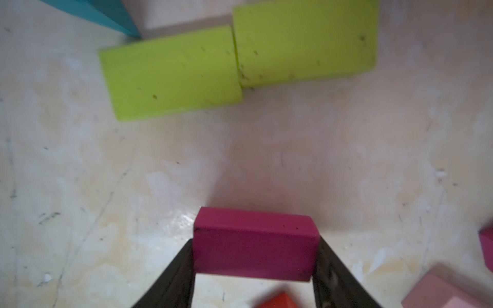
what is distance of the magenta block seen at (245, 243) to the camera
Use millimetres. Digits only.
83
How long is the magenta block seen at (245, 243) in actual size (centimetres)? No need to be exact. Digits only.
6
